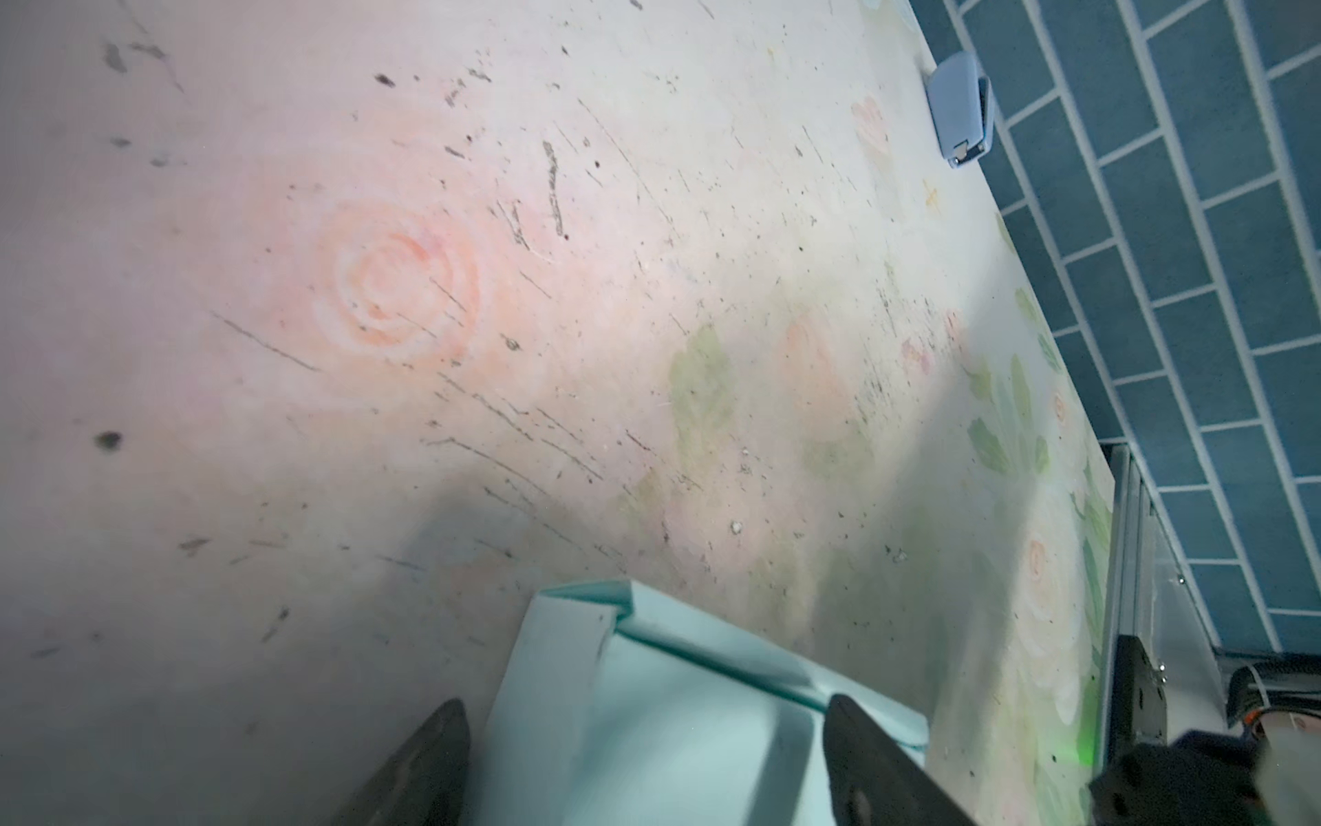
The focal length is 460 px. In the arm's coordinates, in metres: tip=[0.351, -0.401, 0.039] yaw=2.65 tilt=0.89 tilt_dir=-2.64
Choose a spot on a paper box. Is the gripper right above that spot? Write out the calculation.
Paper box: at (715, 687)
Spot straight below the gripper: (638, 719)
Error right in the picture ≈ 0.005 m
Error up in the picture ≈ 0.007 m
Picture right, in the arm's axes = (cos(yaw), sin(yaw)) = (cos(2.65), sin(2.65)) = (-0.882, 0.472)
Picture up, in the arm's axes = (-sin(yaw), cos(yaw)) = (-0.472, -0.882)
Move = error right × picture right + error up × picture up = 0.005 × (-0.882, 0.472) + 0.007 × (-0.472, -0.882) = (-0.008, -0.004) m
Goal = tip + move = (0.351, -0.401) + (-0.008, -0.004) = (0.343, -0.405) m
Length of the move = √((-0.008)² + (-0.004)²) = 0.009 m
Lined up (within 0.02 m)? 0.009 < 0.02, so yes
